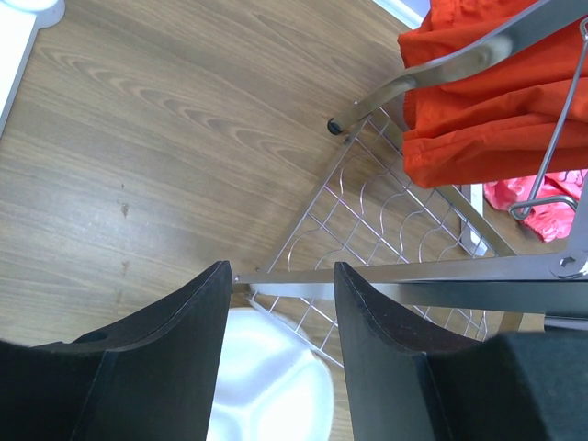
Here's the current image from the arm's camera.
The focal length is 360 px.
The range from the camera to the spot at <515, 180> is 592 mm.
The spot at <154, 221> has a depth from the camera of 383 mm.
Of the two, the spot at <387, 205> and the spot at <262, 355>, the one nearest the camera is the spot at <262, 355>.
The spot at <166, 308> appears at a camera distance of 95 mm.
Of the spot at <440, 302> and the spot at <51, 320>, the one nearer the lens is the spot at <440, 302>.
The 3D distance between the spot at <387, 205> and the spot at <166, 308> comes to 465 mm.
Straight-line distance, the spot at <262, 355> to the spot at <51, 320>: 208 mm.
